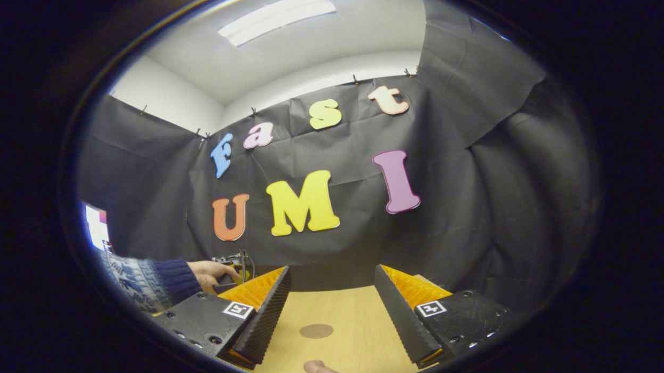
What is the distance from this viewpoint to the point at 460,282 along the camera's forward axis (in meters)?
0.49

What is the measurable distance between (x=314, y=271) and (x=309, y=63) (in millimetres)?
2960

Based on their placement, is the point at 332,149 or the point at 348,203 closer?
the point at 348,203

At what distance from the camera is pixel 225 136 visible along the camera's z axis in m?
1.20

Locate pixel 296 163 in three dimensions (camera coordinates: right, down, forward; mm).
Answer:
(-194, -145, 913)

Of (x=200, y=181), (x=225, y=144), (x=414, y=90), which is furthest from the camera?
(x=225, y=144)

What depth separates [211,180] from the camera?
102.4 cm

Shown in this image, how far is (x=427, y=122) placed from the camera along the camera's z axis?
767 mm

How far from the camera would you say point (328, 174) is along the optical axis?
82.2cm

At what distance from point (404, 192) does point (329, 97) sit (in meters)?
0.91

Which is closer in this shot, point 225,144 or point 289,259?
point 289,259

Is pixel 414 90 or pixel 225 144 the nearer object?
pixel 414 90

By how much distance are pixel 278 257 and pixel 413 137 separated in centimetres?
93.0

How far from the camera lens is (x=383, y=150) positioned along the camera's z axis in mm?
782

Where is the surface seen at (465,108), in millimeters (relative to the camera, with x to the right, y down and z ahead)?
(674, -464, 577)

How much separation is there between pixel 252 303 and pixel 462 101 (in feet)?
3.50

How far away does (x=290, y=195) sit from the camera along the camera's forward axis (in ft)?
2.72

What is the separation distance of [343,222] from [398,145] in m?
0.49

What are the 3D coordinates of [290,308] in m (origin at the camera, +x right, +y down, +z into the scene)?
(-0.162, 0.532, 0.485)

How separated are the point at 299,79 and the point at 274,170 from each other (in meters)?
1.97

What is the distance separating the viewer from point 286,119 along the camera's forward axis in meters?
1.08

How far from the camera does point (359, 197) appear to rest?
0.73 meters

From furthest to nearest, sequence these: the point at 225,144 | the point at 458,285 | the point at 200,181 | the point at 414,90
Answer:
the point at 225,144 > the point at 200,181 > the point at 414,90 > the point at 458,285
